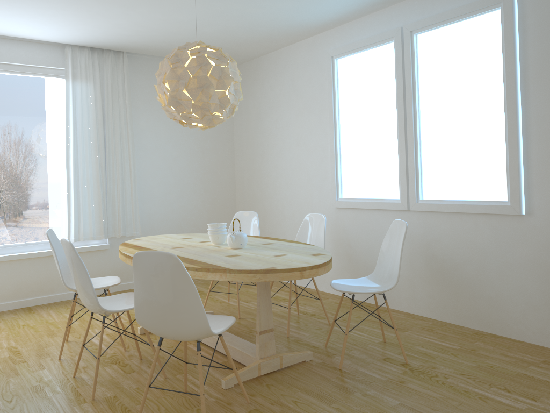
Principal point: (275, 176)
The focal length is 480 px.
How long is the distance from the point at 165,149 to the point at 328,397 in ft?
12.7

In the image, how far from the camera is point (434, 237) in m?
3.92

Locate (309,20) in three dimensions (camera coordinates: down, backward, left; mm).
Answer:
(-1485, -4521, -324)

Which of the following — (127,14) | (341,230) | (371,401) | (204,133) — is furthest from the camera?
(204,133)

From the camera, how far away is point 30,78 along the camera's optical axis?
497cm

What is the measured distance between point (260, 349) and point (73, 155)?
10.5 feet

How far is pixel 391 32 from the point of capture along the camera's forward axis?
416 centimetres

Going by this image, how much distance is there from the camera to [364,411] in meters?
2.45

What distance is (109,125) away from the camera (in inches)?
208

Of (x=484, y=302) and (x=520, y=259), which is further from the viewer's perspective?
(x=484, y=302)

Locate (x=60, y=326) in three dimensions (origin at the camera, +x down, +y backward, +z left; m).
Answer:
(1.29, -4.12, 1.85)

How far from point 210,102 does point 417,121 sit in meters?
1.80

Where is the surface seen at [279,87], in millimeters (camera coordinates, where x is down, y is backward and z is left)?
(-1037, -5541, -47)

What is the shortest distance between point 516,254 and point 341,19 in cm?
258

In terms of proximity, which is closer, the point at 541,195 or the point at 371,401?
the point at 371,401

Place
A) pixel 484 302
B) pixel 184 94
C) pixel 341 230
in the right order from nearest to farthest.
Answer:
pixel 184 94, pixel 484 302, pixel 341 230

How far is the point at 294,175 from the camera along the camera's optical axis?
5.35 metres

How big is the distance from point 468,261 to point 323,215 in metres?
1.18

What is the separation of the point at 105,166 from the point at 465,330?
3.93 meters

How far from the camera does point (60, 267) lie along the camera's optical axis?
3.35m

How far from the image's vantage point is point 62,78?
5.15 metres

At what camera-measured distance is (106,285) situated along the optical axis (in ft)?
11.6

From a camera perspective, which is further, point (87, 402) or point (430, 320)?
point (430, 320)
